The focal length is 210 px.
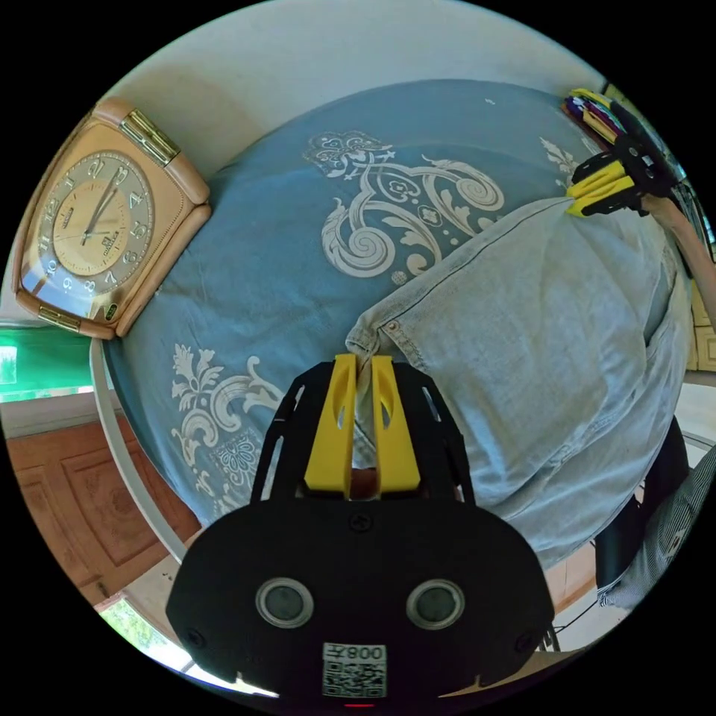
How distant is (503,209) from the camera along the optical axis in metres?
0.214

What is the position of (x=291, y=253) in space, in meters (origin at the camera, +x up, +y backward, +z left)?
(0.152, -0.260, 0.093)

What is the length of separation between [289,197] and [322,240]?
0.359 ft

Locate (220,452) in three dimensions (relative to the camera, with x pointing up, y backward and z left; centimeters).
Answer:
(-15.1, -29.2, 23.6)

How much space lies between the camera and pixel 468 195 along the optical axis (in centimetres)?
22.0

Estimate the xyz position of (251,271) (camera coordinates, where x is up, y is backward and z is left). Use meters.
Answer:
(0.135, -0.269, 0.159)

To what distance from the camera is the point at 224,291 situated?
0.277 m

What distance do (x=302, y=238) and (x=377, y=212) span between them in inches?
4.31

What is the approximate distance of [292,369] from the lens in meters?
0.267

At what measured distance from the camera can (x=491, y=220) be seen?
0.718 feet

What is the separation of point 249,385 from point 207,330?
0.123 meters

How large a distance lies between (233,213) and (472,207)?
38.5cm

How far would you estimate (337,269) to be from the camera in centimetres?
25.3

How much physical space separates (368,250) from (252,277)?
0.171 meters

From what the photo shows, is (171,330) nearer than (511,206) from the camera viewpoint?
No

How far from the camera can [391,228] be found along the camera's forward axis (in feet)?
0.789

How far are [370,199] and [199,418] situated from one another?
17.37 inches

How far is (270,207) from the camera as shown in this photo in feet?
0.854

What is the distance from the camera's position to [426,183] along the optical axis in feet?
0.747
